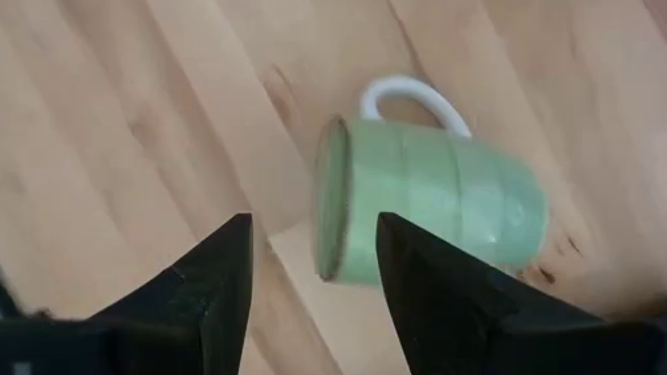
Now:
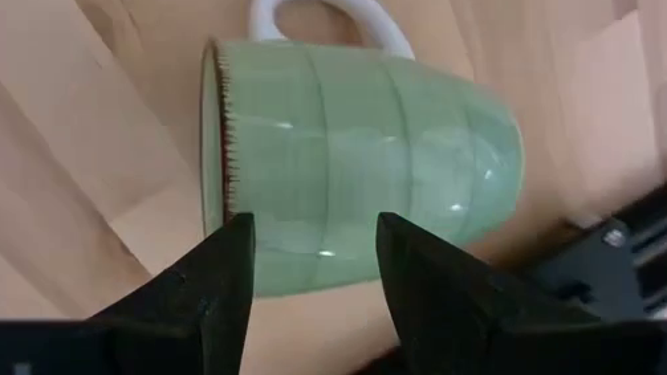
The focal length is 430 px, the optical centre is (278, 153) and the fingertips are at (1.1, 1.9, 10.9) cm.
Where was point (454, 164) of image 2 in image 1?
[490, 211]
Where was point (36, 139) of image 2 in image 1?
[235, 176]
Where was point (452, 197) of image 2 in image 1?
[487, 232]
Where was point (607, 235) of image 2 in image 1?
out of view
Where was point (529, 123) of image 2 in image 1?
[616, 205]
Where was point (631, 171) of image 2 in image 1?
out of view
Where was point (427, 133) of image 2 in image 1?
[473, 187]
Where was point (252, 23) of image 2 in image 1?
[361, 107]
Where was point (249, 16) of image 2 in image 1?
[360, 103]
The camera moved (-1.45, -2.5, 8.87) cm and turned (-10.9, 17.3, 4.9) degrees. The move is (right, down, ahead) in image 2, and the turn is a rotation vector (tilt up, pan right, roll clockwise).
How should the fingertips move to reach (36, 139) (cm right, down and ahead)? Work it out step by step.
In image 1: (235, 176)
Lens distortion: small
Corrected for the turn = (235, 176) rotated by (10.9, -17.3, -4.9) degrees = (93, 102)
Shift in x = 93 - 36 = 57 px
Pixels from centre = 93 - 278 = -185 px
Depth = (focal length * move right - pixels from centre * move ahead) / shift = (430 * (-1.45) - (-185) * 8.87) / 57 = (-623.5 - (-1640.95)) / 57 = 1017.45 / 57 = 17.9 cm
Right of the camera = (x - centre x) * depth / focal length = (36 - 278) * 17.9 / 430 = -10.1 cm
Down from the camera = (y - centre y) * depth / focal length = (139 - 153) * 17.9 / 430 = -0.6 cm
From the fingertips = (right, down, depth) - fingertips = (-10.1, -0.6, 17.9) - (1.1, 1.9, 10.9) = (-11.2, -2.5, 7.0) cm
If I closed now, would that point be between the fingertips? no
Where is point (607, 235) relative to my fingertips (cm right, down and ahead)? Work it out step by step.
In image 1: out of view, so can't triangulate
Estimated depth ≈ 24.3 cm
Right of the camera ≈ 18.9 cm
Down from the camera ≈ 4.7 cm
From the fingertips = (right, down, depth) - fingertips = (18.9, 4.7, 24.3) - (1.1, 1.9, 10.9) = (17.8, 2.8, 13.4) cm
If I closed now, would that point be between the fingertips? no
